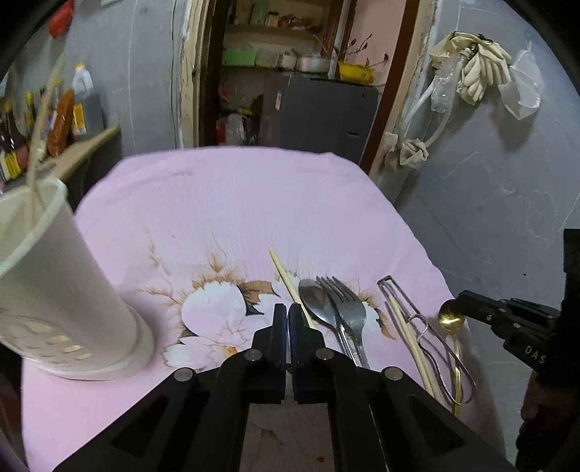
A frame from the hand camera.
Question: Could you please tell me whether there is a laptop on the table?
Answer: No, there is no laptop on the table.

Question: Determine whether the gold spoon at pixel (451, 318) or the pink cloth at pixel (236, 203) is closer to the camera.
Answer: The gold spoon.

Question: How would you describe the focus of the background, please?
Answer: Slightly soft and blurry

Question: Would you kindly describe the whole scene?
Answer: A table covered with a pale pink floral cloth holds a fork, spoons and other slender utensils, with a large white container on the left. Dark gripper parts reach in from the bottom and the right. Behind the table are grey walls, hanging gloves and an opening with shelves.

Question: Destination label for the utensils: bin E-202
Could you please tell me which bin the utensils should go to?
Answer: Bin E-202

